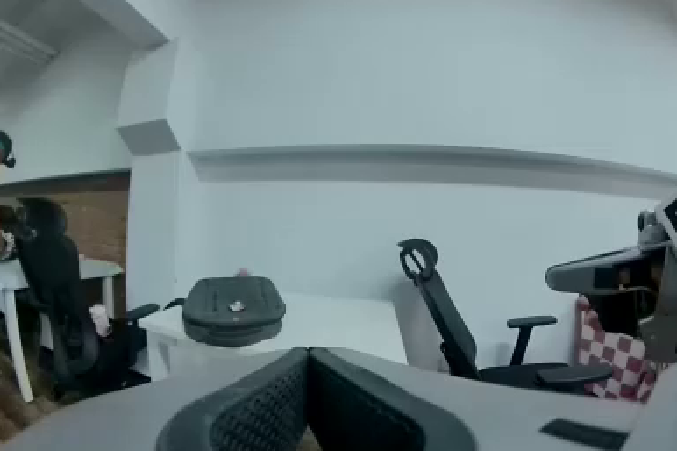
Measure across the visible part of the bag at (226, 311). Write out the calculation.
Real size ≈ 30.6 cm
Edges: (183, 311), (285, 311)
Size in the image = 285 - 183 = 102 px
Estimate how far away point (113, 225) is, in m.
1.69
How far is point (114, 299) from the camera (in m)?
1.61
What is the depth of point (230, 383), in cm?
7.6
